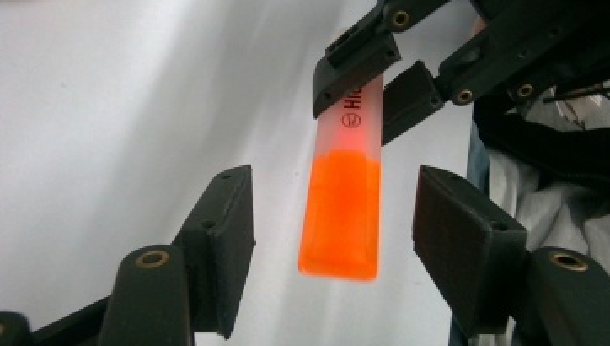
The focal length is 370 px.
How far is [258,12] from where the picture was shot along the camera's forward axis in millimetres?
229

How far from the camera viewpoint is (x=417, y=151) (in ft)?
0.859

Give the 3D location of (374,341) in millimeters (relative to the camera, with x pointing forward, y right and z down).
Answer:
(220, 42, 101)

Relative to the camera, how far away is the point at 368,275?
111 millimetres

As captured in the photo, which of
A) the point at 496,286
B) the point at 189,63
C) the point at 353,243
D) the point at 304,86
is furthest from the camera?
the point at 304,86

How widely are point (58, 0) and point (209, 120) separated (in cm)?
9.5

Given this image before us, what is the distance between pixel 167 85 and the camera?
7.77 inches

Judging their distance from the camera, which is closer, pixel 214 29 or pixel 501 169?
pixel 214 29

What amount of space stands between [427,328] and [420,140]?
0.127 m

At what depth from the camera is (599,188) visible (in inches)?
13.79

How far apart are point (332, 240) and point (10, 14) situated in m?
0.188

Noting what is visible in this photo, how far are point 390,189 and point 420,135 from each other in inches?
2.01

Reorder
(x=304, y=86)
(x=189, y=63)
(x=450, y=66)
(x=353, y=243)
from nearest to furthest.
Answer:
1. (x=353, y=243)
2. (x=450, y=66)
3. (x=189, y=63)
4. (x=304, y=86)

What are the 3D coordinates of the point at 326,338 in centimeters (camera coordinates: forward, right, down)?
(20.8, 1.2, 9.4)

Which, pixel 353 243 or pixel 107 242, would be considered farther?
pixel 107 242

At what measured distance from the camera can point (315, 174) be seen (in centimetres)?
12.7

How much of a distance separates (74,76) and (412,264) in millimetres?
223

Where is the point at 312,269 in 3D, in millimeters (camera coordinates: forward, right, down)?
(113, 2, 29)

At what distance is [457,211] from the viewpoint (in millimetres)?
78

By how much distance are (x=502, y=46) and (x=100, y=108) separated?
180 millimetres

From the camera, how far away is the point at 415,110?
144 millimetres

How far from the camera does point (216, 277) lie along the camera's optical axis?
0.074 m

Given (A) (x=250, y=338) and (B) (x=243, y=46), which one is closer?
(A) (x=250, y=338)
